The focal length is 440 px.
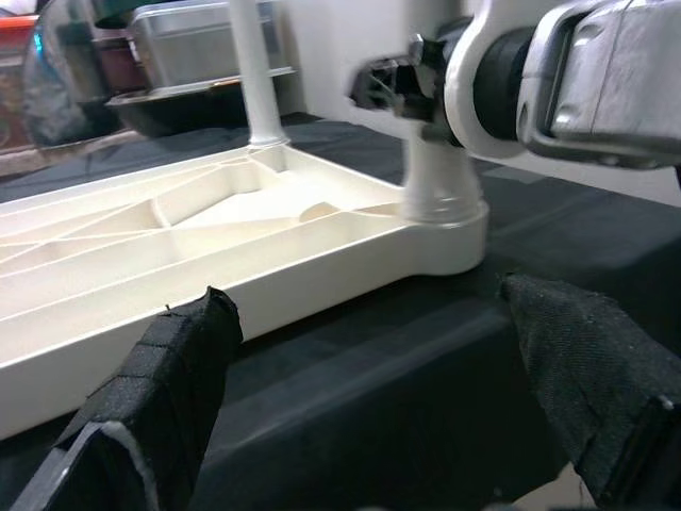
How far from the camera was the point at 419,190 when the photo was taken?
25.3 centimetres

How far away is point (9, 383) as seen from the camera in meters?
0.182

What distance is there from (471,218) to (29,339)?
0.250 meters

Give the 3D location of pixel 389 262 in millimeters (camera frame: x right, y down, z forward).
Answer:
(26, 4, 257)

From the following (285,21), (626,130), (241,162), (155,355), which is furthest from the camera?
(285,21)

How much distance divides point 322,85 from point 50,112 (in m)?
0.677

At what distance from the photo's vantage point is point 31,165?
1.039m

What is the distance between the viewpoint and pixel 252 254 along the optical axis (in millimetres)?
258

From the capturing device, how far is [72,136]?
1053 millimetres

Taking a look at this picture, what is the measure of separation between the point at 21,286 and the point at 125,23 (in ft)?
2.748

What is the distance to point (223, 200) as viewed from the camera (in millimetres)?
454

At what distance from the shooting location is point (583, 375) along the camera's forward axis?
7.5 cm

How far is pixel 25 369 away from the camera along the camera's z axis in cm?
18.3

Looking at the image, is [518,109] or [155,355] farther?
[518,109]

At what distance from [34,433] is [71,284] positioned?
11.3cm

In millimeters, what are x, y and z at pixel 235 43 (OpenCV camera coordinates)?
(-130, -250, 507)

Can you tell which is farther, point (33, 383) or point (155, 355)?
point (33, 383)

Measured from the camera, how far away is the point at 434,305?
243mm

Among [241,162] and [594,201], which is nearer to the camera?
[594,201]

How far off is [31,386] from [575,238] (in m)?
0.321

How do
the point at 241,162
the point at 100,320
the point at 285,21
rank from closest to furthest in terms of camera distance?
the point at 100,320 → the point at 241,162 → the point at 285,21

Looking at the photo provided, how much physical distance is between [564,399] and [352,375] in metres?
0.131

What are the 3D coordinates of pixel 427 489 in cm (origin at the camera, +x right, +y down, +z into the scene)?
(4.1, 11.7, 21.6)
